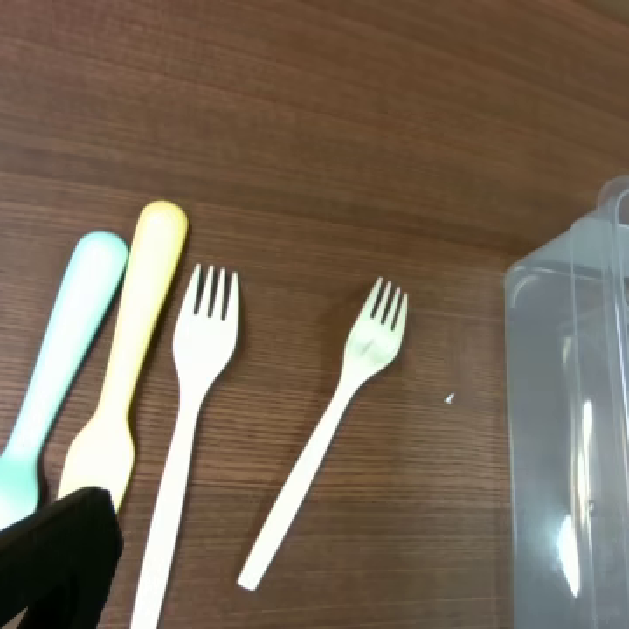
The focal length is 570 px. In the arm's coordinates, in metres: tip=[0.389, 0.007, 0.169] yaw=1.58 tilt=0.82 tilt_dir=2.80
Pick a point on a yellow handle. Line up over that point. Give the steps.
Yellow handle: at (161, 228)
Spot straight below the gripper: (248, 498)
Offset right in the picture ≈ -0.052 m
Offset up in the picture ≈ 0.120 m
Picture right, in the arm's axes = (cos(yaw), sin(yaw)) = (cos(1.58), sin(1.58)) = (-0.009, 1.000)
Picture up, in the arm's axes = (-sin(yaw), cos(yaw)) = (-1.000, -0.009)
Move = offset right × picture right + offset up × picture up = -0.052 × (-0.009, 1.000) + 0.120 × (-1.000, -0.009) = (-0.120, -0.053) m
Goal = tip + move = (0.389, 0.007) + (-0.120, -0.053) = (0.269, -0.046) m
Length of the move = √((-0.120)² + (-0.053)²) = 0.131 m
Lined up before moving (within 0.02 m)? 0.131 ≥ 0.02, so no
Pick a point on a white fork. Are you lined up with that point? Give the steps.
White fork: at (374, 341)
Spot straight below the gripper: (248, 498)
Offset right in the picture ≈ 0.055 m
Offset up in the picture ≈ 0.076 m
Picture right, in the arm's axes = (cos(yaw), sin(yaw)) = (cos(1.58), sin(1.58)) = (-0.009, 1.000)
Picture up, in the arm's axes = (-sin(yaw), cos(yaw)) = (-1.000, -0.009)
Move = offset right × picture right + offset up × picture up = 0.055 × (-0.009, 1.000) + 0.076 × (-1.000, -0.009) = (-0.076, 0.054) m
Goal = tip + move = (0.389, 0.007) + (-0.076, 0.054) = (0.313, 0.061) m
Length of the move = √((-0.076)² + 0.054²) = 0.093 m
Lined up (within 0.02 m)? 0.093 ≥ 0.02, so no
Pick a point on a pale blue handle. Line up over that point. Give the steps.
Pale blue handle: at (98, 261)
Spot straight below the gripper: (248, 498)
Offset right in the picture ≈ -0.076 m
Offset up in the picture ≈ 0.100 m
Picture right, in the arm's axes = (cos(yaw), sin(yaw)) = (cos(1.58), sin(1.58)) = (-0.009, 1.000)
Picture up, in the arm's axes = (-sin(yaw), cos(yaw)) = (-1.000, -0.009)
Move = offset right × picture right + offset up × picture up = -0.076 × (-0.009, 1.000) + 0.100 × (-1.000, -0.009) = (-0.099, -0.077) m
Goal = tip + move = (0.389, 0.007) + (-0.099, -0.077) = (0.290, -0.070) m
Length of the move = √((-0.099)² + (-0.077)²) = 0.125 m
Lined up before moving (within 0.02 m)? 0.125 ≥ 0.02, so no
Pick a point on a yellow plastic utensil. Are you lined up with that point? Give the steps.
Yellow plastic utensil: at (102, 451)
Spot straight below the gripper: (248, 498)
Offset right in the picture ≈ -0.063 m
Offset up in the picture ≈ 0.019 m
Picture right, in the arm's axes = (cos(yaw), sin(yaw)) = (cos(1.58), sin(1.58)) = (-0.009, 1.000)
Picture up, in the arm's axes = (-sin(yaw), cos(yaw)) = (-1.000, -0.009)
Move = offset right × picture right + offset up × picture up = -0.063 × (-0.009, 1.000) + 0.019 × (-1.000, -0.009) = (-0.018, -0.063) m
Goal = tip + move = (0.389, 0.007) + (-0.018, -0.063) = (0.371, -0.056) m
Length of the move = √((-0.018)² + (-0.063)²) = 0.066 m
Lined up (within 0.02 m)? 0.066 ≥ 0.02, so no
